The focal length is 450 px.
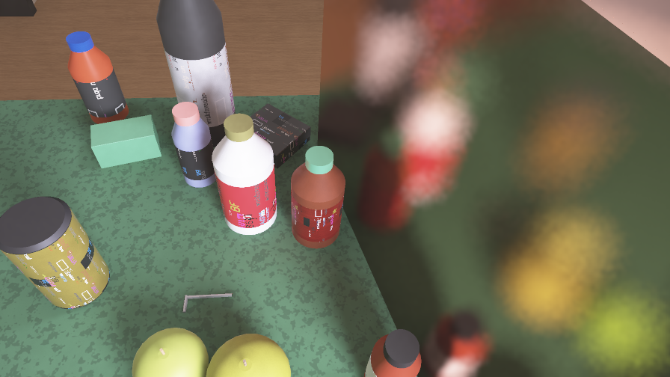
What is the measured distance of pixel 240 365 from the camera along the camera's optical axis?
1.289ft

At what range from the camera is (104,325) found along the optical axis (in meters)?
0.481

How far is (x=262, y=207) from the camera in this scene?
1.751ft

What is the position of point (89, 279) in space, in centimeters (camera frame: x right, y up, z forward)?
(-25.9, -9.6, 47.1)

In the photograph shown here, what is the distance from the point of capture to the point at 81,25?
7.653 ft

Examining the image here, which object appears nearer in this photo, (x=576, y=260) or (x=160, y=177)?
(x=576, y=260)

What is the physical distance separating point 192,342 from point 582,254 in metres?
0.346

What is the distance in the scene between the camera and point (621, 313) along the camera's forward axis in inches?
7.84

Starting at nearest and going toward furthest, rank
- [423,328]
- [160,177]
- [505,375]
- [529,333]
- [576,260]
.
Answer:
[576,260]
[529,333]
[505,375]
[423,328]
[160,177]

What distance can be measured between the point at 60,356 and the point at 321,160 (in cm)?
33.4

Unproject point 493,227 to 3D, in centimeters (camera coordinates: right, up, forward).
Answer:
(9.9, -2.4, 27.8)

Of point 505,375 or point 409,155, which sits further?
point 409,155

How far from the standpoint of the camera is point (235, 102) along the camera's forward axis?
72.5 centimetres

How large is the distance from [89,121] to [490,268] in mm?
629

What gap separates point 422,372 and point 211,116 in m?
0.417

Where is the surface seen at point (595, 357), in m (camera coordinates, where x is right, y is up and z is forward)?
(0.128, -0.083, 0.220)

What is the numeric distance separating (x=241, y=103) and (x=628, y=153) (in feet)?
2.037

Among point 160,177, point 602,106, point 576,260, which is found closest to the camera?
point 602,106

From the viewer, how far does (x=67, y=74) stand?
6.808 feet

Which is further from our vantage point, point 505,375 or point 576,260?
point 505,375

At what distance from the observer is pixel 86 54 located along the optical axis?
1.959 ft

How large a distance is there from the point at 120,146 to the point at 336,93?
0.308 m

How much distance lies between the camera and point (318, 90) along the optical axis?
2117mm
